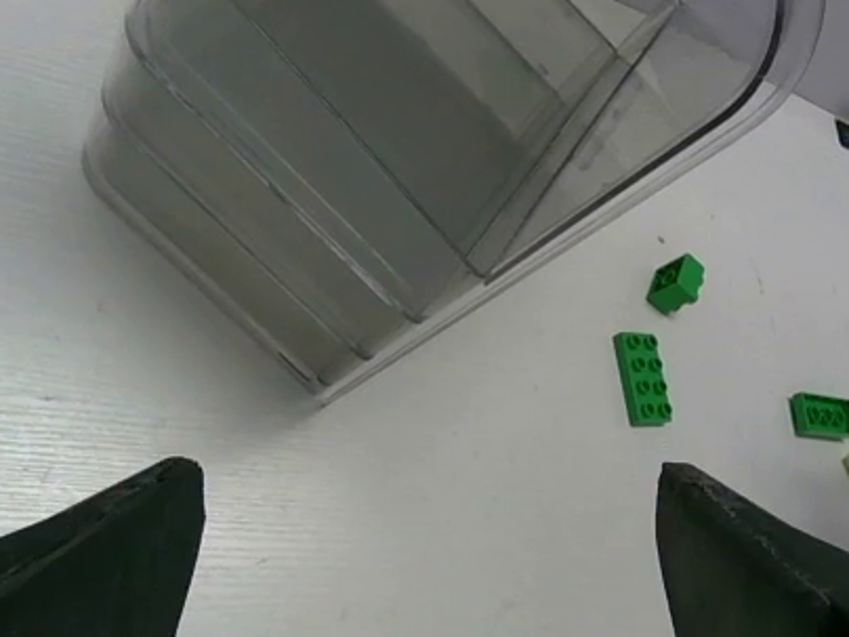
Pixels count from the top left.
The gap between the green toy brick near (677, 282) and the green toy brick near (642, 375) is 33 mm.
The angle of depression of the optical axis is 53 deg.
